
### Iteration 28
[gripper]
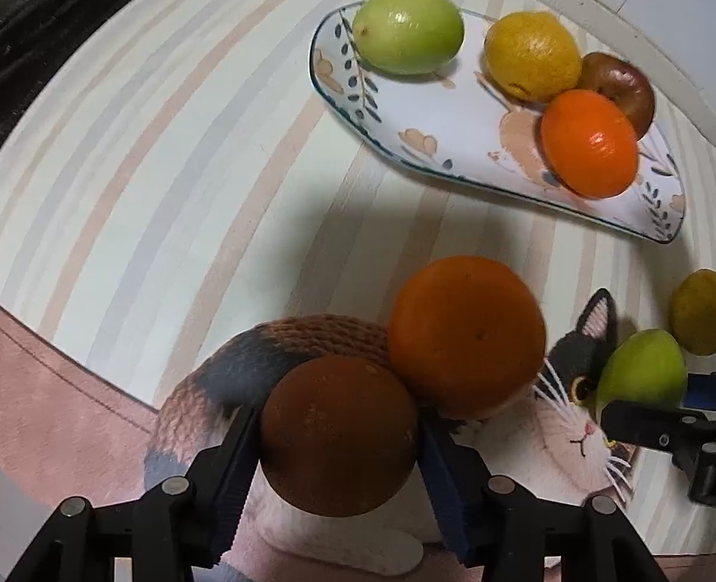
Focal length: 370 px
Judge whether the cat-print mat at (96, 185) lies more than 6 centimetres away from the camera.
Yes
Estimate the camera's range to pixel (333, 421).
About 9.4 centimetres

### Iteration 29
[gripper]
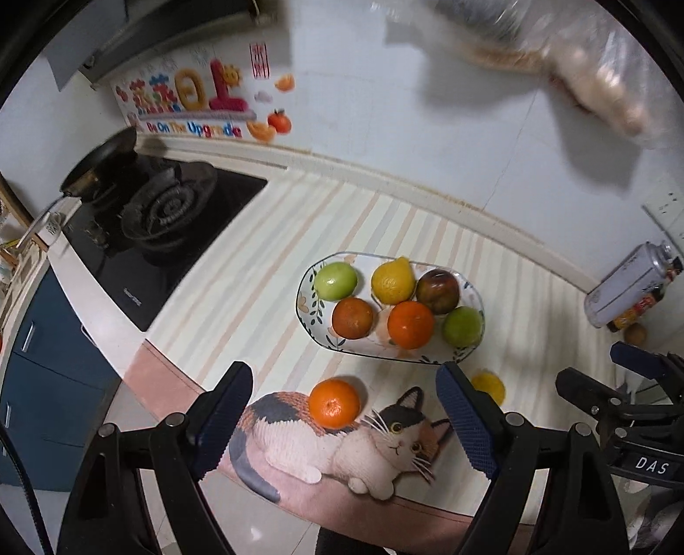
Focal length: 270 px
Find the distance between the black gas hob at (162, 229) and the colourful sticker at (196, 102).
About 36.1 centimetres
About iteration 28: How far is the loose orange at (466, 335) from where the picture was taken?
About 11.5 centimetres

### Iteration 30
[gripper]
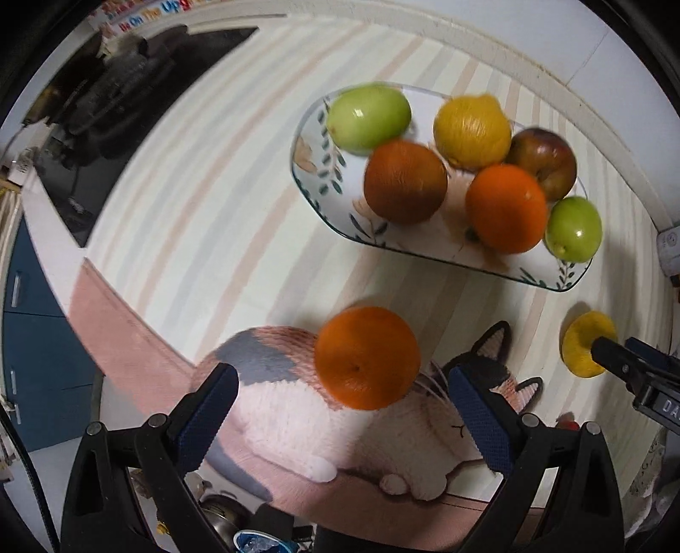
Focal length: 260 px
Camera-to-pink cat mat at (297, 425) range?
About 17.3 centimetres
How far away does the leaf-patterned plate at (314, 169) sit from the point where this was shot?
About 17.5 centimetres
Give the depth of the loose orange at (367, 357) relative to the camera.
About 13.1 centimetres

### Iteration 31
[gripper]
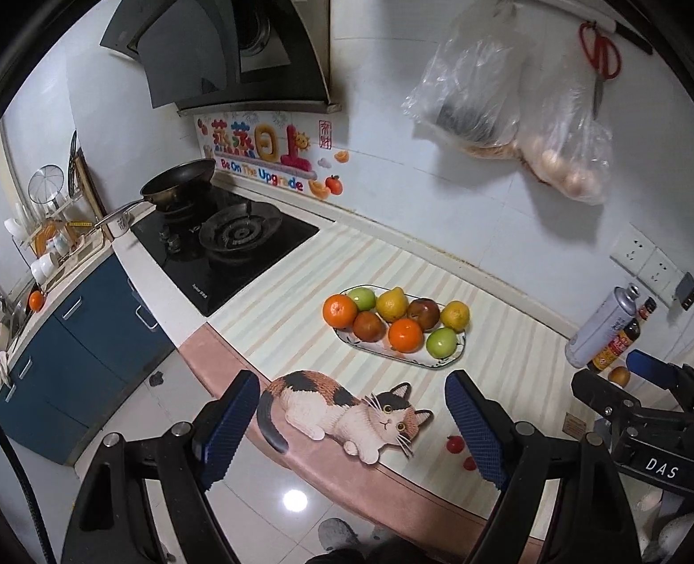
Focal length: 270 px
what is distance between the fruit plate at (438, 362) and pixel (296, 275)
About 37.8 centimetres
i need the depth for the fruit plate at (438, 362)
About 47.3 centimetres

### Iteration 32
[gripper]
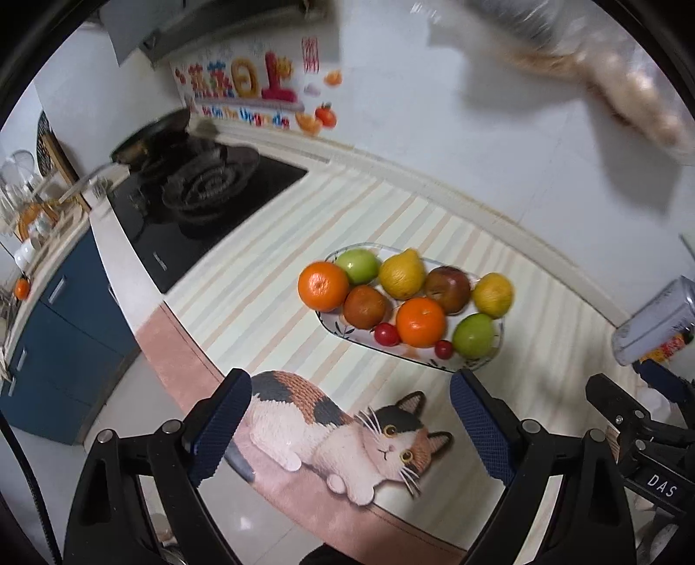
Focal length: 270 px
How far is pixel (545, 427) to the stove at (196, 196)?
About 77.9 centimetres
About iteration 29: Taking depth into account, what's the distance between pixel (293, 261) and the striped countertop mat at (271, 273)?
About 4.2 centimetres

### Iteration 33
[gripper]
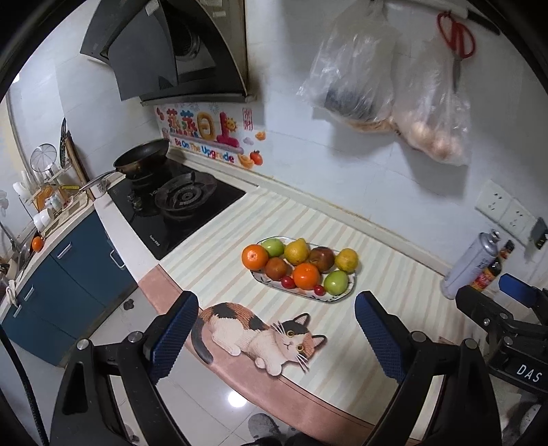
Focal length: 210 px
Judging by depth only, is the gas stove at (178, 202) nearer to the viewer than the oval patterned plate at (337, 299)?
No
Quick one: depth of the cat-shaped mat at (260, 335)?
About 42.7 centimetres
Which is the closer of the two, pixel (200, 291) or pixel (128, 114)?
Pixel (200, 291)
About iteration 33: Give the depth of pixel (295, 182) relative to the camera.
About 69.7 centimetres
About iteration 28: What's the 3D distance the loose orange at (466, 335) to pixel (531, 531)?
About 7.0 centimetres
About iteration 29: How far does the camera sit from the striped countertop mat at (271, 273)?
About 42.9 centimetres
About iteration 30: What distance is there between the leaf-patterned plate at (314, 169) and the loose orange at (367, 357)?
About 13.3 centimetres
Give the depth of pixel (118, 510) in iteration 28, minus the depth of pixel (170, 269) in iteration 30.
-13.2 centimetres
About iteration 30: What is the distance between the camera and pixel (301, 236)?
About 18.9 centimetres
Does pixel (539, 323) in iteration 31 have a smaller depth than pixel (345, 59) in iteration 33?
No
